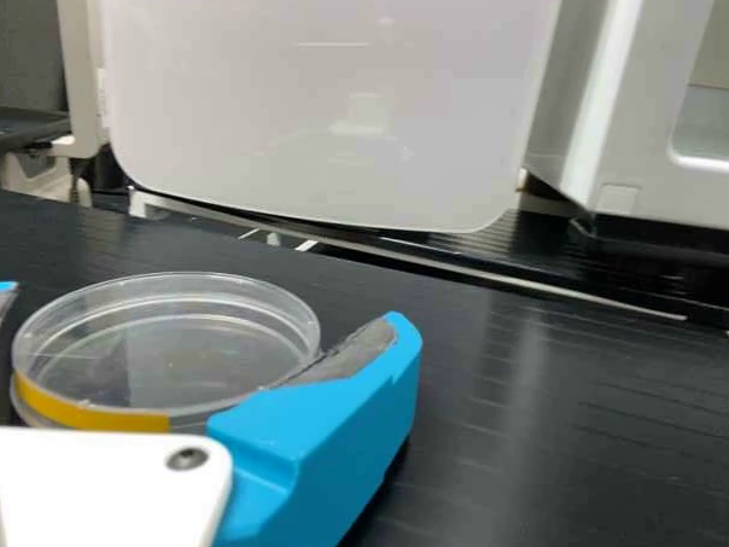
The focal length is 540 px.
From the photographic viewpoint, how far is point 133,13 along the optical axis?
32.4 cm

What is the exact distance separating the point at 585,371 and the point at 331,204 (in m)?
0.196

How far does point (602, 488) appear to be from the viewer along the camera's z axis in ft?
0.490

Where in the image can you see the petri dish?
(169, 358)

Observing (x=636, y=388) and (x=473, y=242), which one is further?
(x=473, y=242)

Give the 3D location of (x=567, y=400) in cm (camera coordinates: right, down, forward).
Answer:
(7.0, 4.3, 18.9)

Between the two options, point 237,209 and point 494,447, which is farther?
point 237,209

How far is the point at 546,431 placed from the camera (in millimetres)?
171

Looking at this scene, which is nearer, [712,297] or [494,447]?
[494,447]

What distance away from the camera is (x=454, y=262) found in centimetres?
34.6

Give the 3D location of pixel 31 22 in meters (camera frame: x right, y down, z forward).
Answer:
(-0.382, -0.289, 0.618)

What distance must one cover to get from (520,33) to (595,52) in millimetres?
44

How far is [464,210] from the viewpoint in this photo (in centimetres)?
34.3

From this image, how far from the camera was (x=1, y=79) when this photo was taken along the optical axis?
24.29 inches

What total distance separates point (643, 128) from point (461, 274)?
5.03 inches

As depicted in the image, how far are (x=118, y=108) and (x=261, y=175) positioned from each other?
10.2cm

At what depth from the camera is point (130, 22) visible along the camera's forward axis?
0.327 m

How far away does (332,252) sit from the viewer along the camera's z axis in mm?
369
